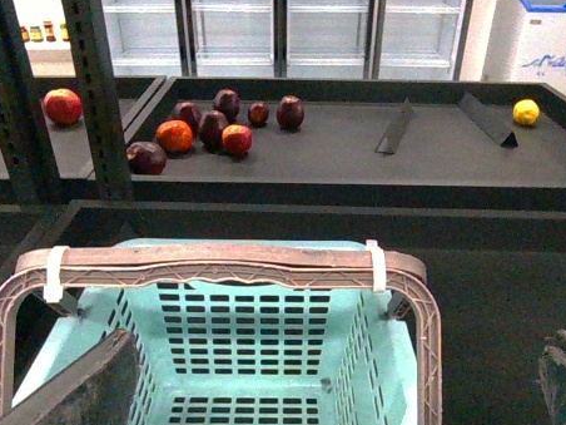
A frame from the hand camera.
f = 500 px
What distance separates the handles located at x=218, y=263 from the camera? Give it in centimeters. Close to 30.5 centimeters.
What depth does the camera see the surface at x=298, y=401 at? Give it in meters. 0.579 meters or so.
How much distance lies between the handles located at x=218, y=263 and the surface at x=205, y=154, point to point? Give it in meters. About 1.027 meters, straight-line.
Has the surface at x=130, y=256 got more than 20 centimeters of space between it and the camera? Yes.
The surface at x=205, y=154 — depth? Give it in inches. Its depth is about 51.3 inches.
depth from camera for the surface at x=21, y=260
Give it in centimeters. Its depth is about 31.0 centimeters.
